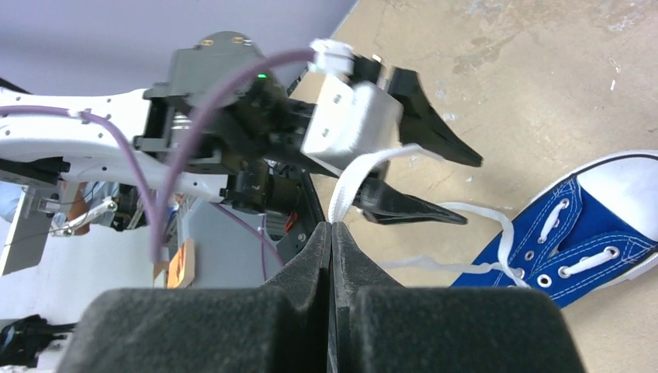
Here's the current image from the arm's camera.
- What's the distance from my viewpoint to point (129, 201), in inches?
- Estimated at 63.3 in.
- Is point (1, 242) nearer to the camera than point (70, 241), or the other way round?
- The closer one is point (1, 242).
- Tell me if point (477, 53) is beyond 7.2 in from the camera. Answer yes or no.
- yes
